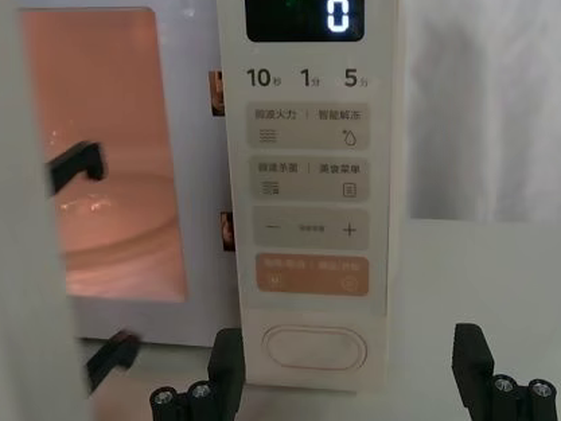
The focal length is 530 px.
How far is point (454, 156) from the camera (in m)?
0.623
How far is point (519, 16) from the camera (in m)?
0.566
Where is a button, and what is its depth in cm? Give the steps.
Location: (314, 349)
Edges: (262, 345), (366, 350)
Apparent size = sqrt((366 - 262)^2 + (350 - 345)^2) = 104 px
Physical size: about 5.8 cm
Depth = focal length * physical size / apparent size = 530 * 5.8 / 104 = 29.6 cm
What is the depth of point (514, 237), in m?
0.509
